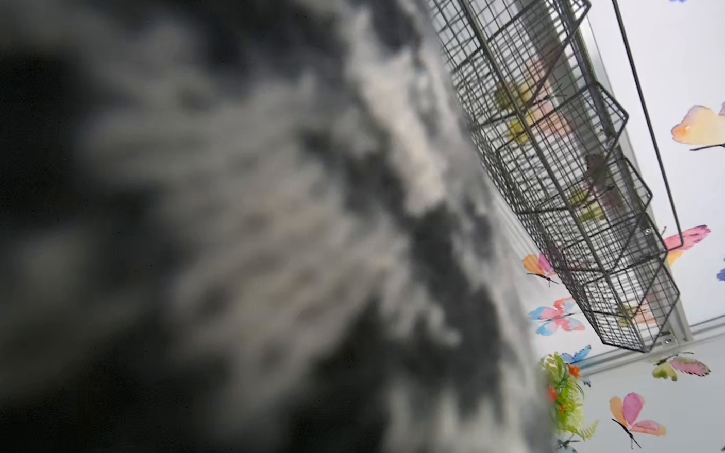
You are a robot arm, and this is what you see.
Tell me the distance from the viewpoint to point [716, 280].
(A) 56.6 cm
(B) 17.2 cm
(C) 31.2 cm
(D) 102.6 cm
(A)
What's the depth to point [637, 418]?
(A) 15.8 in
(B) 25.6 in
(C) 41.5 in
(B)
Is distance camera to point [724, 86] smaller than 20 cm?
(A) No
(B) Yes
(A)
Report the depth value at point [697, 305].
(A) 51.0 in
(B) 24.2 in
(B)
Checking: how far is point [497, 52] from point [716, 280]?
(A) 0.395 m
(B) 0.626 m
(B)
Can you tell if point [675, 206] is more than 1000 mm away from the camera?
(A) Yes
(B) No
(B)
